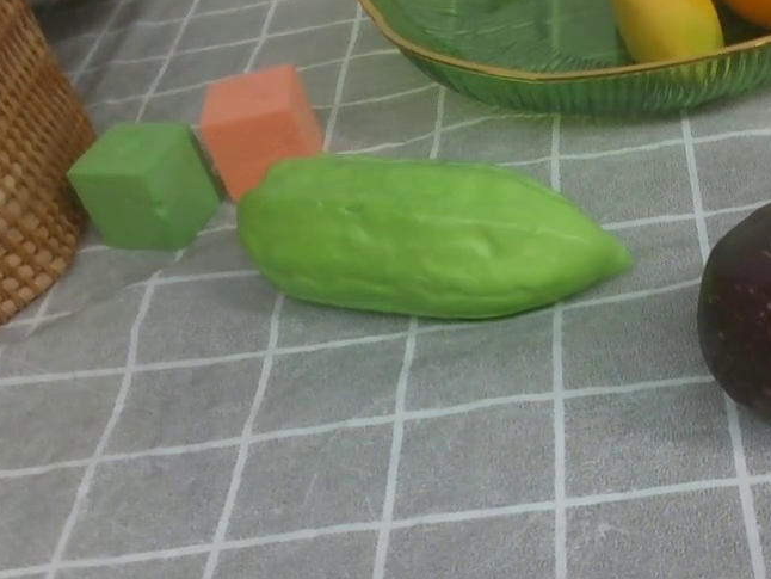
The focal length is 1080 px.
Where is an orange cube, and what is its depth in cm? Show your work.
Position in the image: (260, 128)
Edge pixels: (206, 151), (307, 101)
Span in pixels = √((307 - 206)² + (151 - 101)²) = 113 px
Physical span ≈ 4.3 cm
Depth = focal length · physical span / span in pixels = 1080 · 4.3 / 113 = 41.1 cm
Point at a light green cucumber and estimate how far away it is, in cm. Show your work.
Position in the image: (430, 239)
Edge pixels: (237, 226), (628, 251)
Span in pixels = √((628 - 237)² + (251 - 226)²) = 392 px
Physical span ≈ 12.6 cm
Depth = focal length · physical span / span in pixels = 1080 · 12.6 / 392 = 34.7 cm
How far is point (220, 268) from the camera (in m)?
0.393
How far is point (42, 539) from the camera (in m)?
0.318
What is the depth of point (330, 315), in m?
0.362
